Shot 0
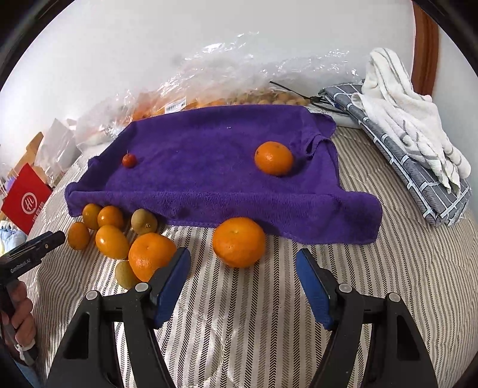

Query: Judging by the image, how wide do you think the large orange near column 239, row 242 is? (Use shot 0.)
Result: 37 mm
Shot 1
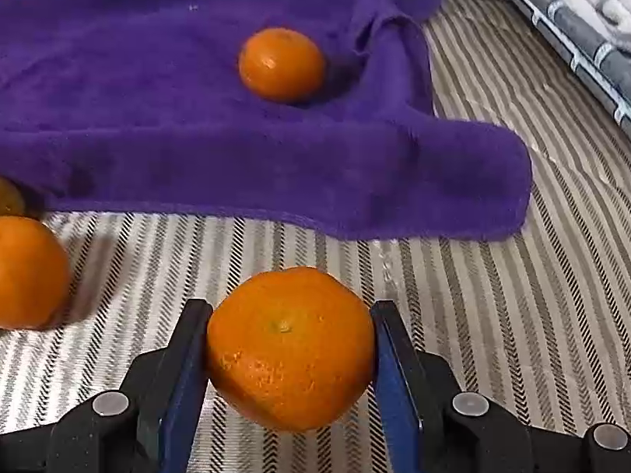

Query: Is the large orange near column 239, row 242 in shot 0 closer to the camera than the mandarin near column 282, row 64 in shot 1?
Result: yes
